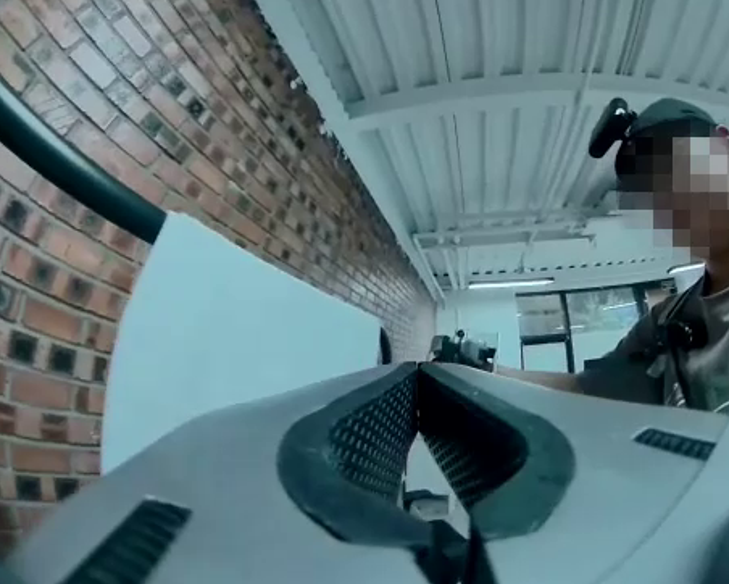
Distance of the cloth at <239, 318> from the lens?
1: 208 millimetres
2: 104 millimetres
1
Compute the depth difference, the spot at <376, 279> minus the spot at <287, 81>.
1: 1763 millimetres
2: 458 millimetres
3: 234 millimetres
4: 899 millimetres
4
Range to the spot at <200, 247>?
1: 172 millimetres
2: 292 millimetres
1
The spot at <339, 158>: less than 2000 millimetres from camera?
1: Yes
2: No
1
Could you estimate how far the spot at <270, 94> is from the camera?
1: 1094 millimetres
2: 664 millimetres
2
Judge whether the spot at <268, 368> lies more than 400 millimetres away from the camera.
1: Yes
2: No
2
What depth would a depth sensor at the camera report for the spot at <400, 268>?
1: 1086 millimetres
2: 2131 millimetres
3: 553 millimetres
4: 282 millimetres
2
